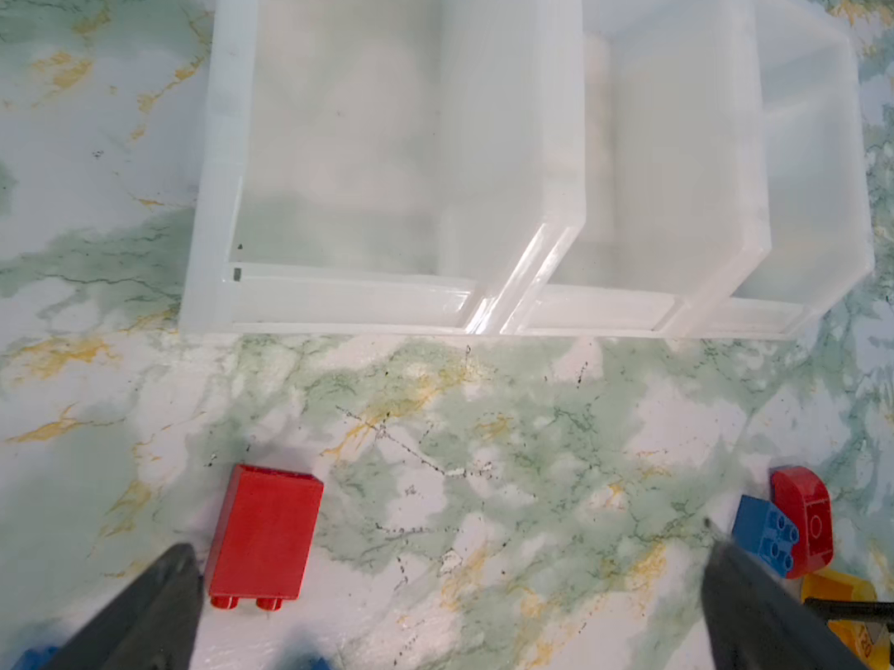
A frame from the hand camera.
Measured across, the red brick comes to 3.5 cm.
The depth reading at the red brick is 19.8 cm.
